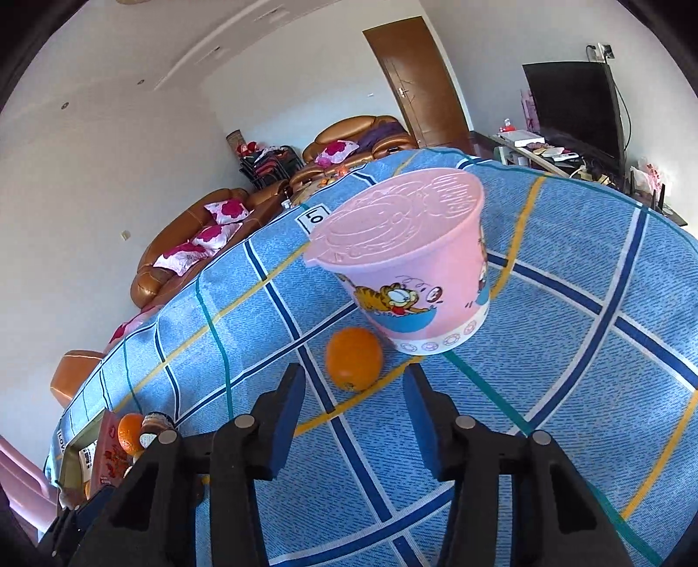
is the surface at [429, 254] closer than 26 cm to the camera
True or false?
Answer:
true
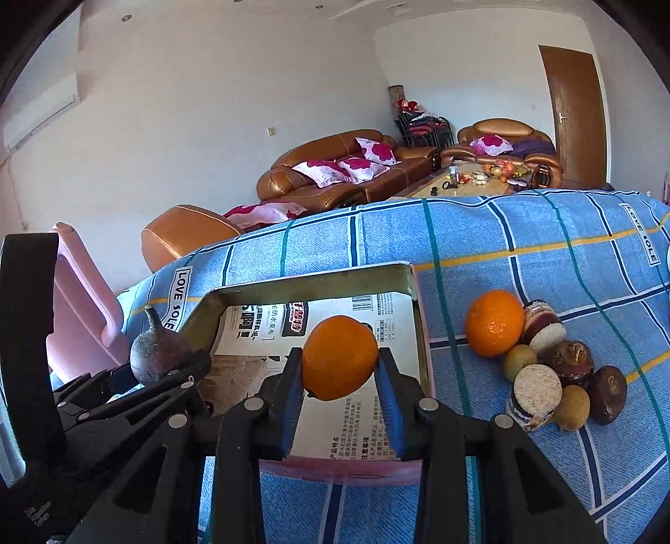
is the surface at [180, 121] closer than 91 cm to the camera
True or false?
Answer:
false
